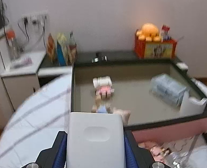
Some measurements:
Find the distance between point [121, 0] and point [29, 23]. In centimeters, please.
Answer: 79.8 cm
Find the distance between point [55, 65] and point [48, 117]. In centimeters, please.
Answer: 94.8 cm
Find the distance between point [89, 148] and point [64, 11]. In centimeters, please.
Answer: 135.0 cm
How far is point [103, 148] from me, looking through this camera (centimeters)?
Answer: 9.9 cm
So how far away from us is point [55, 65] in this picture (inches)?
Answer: 48.0 in
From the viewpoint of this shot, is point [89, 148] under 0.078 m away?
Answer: no
